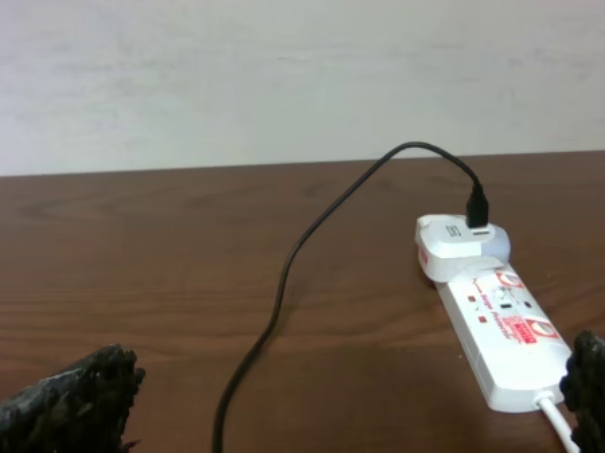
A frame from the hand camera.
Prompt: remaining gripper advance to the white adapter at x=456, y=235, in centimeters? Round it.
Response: ~25 centimeters

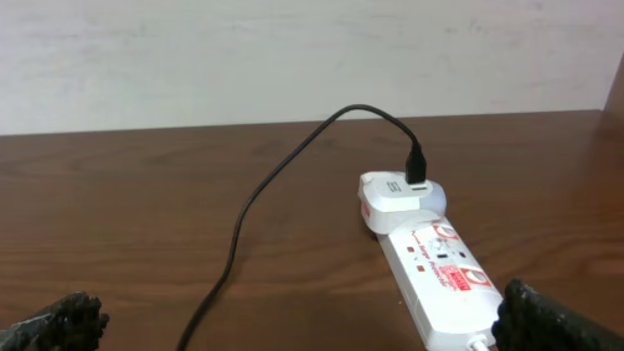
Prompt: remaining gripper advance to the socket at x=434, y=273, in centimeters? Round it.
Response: ~17 centimeters

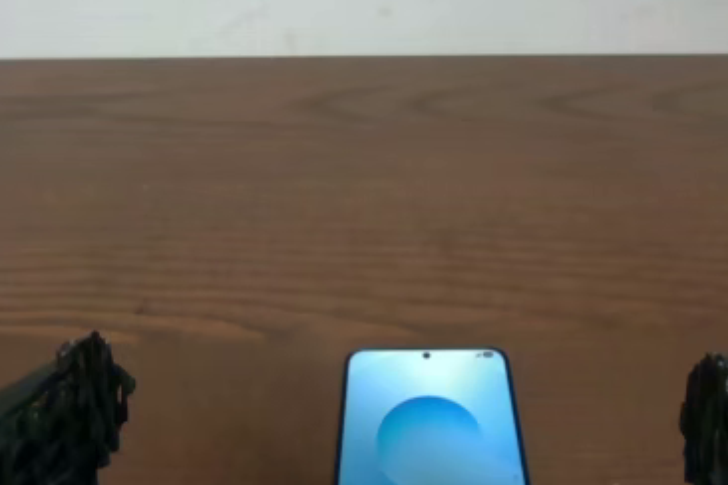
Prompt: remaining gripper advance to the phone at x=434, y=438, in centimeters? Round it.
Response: ~12 centimeters

